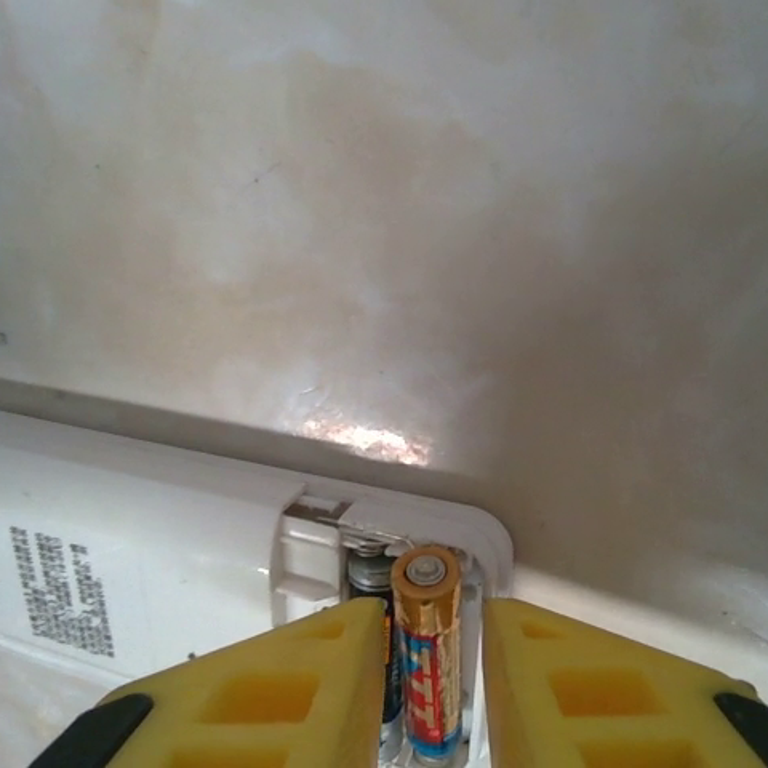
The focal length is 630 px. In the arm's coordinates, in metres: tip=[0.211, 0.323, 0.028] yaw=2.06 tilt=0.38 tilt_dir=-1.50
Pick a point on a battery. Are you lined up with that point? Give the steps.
Battery: at (424, 575)
Going straight down, the gripper lands at: (434, 628)
Gap right in the picture: about -0.001 m
Gap up in the picture: about 0.009 m
Picture right, in the arm's axes = (cos(yaw), sin(yaw)) = (cos(2.06), sin(2.06)) = (-0.470, 0.883)
Picture up, in the arm's axes = (-sin(yaw), cos(yaw)) = (-0.883, -0.470)
Move = gap right * picture right + gap up * picture up = -0.001 * (-0.470, 0.883) + 0.009 * (-0.883, -0.470) = (-0.007, -0.005) m
New position = tip + move = (0.211, 0.323) + (-0.007, -0.005) = (0.204, 0.318) m
Distance to move = sqrt((-0.007)^2 + (-0.005)^2) = 0.009 m
Lined up (within 0.02 m)? 0.009 < 0.02, so yes
